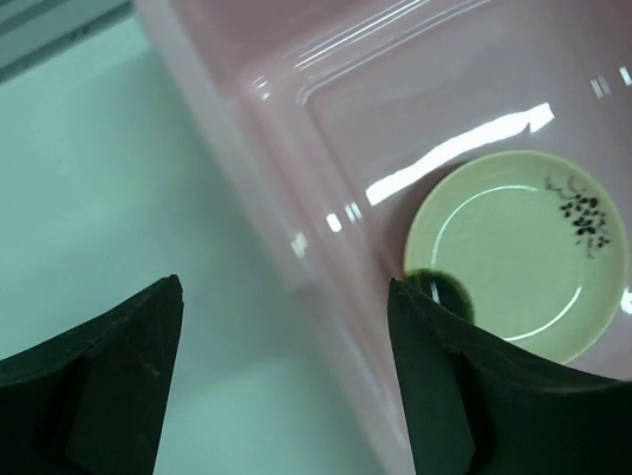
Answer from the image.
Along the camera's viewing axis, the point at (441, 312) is 0.11 meters out.
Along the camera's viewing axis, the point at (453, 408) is 0.09 meters out.
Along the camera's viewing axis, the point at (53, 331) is 0.34 meters out.
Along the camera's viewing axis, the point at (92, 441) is 0.08 meters out.
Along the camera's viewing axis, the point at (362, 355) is 0.20 meters out.
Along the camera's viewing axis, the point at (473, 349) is 0.09 meters out.
